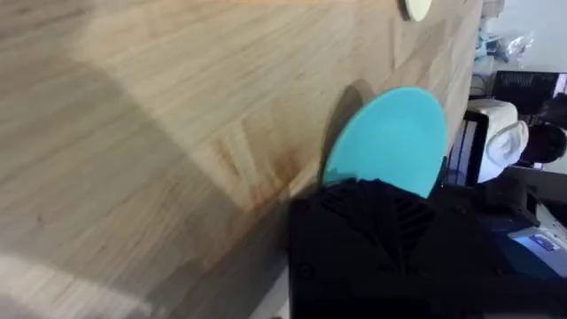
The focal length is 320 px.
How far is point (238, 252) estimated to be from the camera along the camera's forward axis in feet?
0.45

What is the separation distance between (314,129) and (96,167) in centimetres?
11.5

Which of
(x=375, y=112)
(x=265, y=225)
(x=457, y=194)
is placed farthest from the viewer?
(x=457, y=194)

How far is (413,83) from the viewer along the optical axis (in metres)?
0.34

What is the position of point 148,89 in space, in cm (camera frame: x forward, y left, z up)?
(8.9, 3.7, 2.0)

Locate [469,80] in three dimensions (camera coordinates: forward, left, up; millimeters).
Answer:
(863, -503, 221)

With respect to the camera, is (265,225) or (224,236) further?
(265,225)

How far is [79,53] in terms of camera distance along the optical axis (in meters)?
0.07

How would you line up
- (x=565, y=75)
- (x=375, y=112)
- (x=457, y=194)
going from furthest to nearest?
(x=565, y=75), (x=457, y=194), (x=375, y=112)

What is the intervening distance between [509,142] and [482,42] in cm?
80.5

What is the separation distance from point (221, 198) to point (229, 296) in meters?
0.05

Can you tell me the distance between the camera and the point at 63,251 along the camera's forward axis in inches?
3.07

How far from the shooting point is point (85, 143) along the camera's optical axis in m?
0.08

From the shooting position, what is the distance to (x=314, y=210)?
160 mm

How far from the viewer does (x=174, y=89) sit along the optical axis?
0.10m

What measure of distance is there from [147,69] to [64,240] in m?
0.05

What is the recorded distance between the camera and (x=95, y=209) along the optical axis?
0.272ft

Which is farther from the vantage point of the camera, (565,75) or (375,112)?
(565,75)

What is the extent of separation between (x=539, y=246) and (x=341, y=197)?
53.8cm

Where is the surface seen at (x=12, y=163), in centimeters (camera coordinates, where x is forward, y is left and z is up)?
(6.7, 5.5, 0.0)

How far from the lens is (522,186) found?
1.703 ft

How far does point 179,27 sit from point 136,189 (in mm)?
48

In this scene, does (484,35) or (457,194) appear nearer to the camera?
(457,194)
